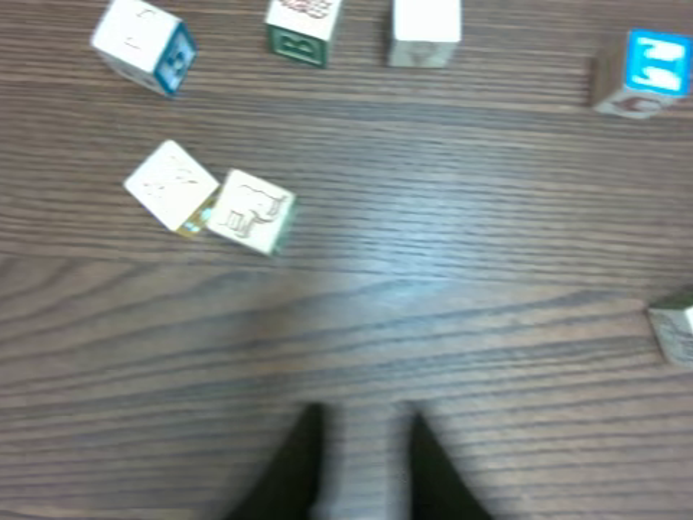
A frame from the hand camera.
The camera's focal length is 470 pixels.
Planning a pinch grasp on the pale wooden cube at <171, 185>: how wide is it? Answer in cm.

Something like 3.6 cm.

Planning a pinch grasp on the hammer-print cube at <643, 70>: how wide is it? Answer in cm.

Something like 4.5 cm.

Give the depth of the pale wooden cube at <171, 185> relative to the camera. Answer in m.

Estimated at 0.206 m.

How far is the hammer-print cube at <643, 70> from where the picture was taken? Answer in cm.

The depth is 21.7 cm.

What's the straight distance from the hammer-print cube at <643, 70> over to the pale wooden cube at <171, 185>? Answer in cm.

About 22.3 cm.

